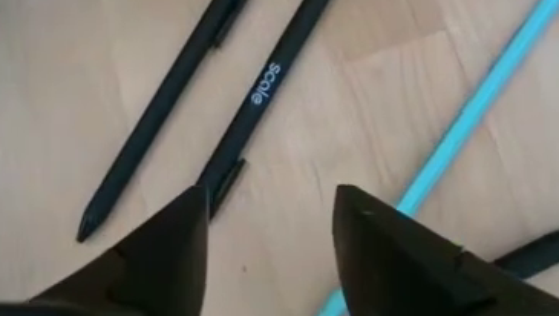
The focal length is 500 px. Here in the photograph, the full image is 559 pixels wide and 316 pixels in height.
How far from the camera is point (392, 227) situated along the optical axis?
0.09m

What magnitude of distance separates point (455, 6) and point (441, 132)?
2.02 inches

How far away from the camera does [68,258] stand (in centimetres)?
21.6

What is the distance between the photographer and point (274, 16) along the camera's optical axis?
0.701 ft

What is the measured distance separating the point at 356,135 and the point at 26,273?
0.16 m

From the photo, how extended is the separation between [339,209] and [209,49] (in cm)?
13.4

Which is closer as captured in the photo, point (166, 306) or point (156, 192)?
point (166, 306)

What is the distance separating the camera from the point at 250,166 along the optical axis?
207 millimetres

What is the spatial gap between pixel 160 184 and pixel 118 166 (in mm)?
20

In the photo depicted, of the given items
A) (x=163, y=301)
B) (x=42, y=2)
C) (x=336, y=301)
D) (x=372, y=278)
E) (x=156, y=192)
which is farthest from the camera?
(x=42, y=2)

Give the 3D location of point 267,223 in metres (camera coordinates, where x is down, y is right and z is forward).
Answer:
(0.026, -0.006, 0.203)

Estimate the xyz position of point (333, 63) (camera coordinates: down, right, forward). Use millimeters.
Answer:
(-39, 22, 207)

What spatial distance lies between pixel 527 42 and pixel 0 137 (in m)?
0.23

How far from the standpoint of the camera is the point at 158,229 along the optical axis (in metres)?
0.08

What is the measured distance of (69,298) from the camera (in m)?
0.06

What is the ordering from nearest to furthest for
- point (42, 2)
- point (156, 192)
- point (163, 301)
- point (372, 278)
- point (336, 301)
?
point (163, 301)
point (372, 278)
point (336, 301)
point (156, 192)
point (42, 2)

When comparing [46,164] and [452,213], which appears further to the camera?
[46,164]

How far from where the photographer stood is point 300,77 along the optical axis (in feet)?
0.68

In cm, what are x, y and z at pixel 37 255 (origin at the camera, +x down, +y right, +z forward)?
(4.4, -11.0, 21.9)

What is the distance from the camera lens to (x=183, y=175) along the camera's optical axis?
0.21 metres

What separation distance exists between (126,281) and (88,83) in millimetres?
186

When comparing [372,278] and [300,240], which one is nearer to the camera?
[372,278]

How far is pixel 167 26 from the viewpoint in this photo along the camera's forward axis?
0.729 feet
